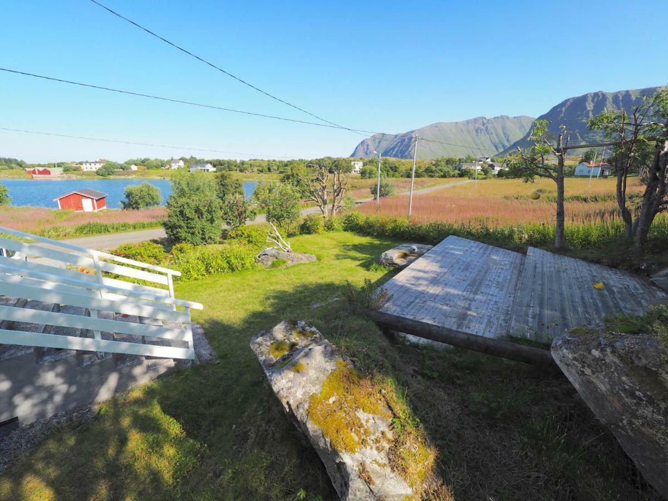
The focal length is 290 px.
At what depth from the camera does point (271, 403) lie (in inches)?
116

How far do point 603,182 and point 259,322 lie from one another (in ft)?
135

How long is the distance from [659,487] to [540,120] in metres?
10.7

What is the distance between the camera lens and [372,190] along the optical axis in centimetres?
3872

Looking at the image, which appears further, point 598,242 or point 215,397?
point 598,242

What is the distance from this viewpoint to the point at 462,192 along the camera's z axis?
1410 inches

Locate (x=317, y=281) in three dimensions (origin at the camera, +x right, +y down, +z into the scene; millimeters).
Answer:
(-525, 1005, 9398)

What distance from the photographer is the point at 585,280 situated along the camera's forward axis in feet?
24.4

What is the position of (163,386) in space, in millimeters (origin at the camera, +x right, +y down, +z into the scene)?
(-2379, 1904, 4113)

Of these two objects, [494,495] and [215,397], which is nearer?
[494,495]

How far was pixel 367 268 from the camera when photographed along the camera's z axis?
11.0 metres

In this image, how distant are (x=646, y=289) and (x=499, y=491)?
777 cm

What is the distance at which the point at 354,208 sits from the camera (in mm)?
22516

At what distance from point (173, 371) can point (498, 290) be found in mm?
7066

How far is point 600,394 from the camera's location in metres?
1.96

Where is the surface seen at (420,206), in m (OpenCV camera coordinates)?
(5.98, -3.08, 20.44)

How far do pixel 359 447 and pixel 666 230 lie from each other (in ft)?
39.7

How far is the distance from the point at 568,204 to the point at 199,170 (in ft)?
76.8

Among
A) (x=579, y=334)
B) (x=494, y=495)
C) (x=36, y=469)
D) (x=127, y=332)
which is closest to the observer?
(x=494, y=495)

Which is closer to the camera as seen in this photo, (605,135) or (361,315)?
(361,315)

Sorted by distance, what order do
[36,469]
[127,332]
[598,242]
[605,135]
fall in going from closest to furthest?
[36,469], [127,332], [605,135], [598,242]

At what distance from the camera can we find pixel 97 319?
11.6ft

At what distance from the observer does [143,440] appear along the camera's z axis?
3.19 meters
